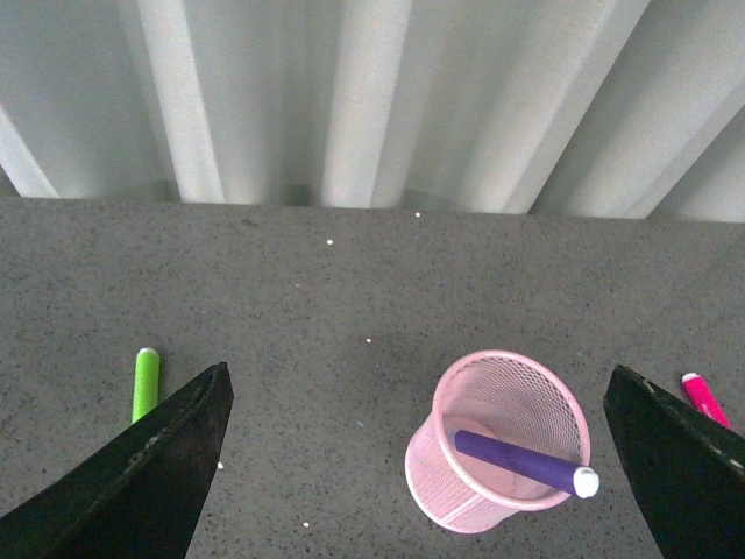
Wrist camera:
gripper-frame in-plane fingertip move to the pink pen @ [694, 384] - 276 millimetres right, then 209 millimetres down.
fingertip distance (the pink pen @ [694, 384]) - 416 millimetres.
